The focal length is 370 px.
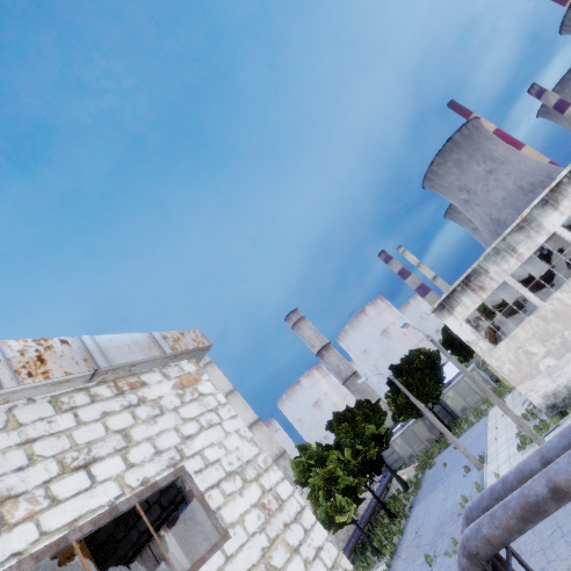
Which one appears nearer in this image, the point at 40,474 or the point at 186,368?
the point at 40,474

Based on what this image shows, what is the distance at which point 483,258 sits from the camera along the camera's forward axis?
2356cm

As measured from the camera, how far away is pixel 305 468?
30618mm

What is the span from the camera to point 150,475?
4.56 metres

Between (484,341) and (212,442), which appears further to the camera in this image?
(484,341)

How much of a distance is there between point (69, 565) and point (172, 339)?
16.6ft

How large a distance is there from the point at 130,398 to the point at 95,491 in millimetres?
1339

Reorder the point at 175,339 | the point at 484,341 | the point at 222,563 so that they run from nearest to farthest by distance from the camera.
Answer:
the point at 222,563 → the point at 175,339 → the point at 484,341

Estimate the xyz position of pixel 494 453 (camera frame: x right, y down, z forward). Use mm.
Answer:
(15252, 12209, 26117)

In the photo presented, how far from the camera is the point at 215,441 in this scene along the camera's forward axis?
554cm

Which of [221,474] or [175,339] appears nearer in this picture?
[221,474]

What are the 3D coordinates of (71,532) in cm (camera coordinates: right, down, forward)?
(-203, 236, 370)

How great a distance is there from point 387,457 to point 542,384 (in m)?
32.8

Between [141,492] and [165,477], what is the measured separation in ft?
1.18

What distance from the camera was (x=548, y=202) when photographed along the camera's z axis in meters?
22.1

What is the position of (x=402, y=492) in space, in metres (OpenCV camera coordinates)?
(12.19, 21.55, 37.95)

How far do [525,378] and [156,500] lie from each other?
23.8 meters

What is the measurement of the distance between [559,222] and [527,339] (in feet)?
24.7

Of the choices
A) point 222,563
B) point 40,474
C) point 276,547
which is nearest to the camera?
point 40,474

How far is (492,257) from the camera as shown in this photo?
2366 centimetres

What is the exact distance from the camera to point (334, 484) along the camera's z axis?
30.2 metres

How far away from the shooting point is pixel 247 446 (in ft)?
19.2

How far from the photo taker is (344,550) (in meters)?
32.8
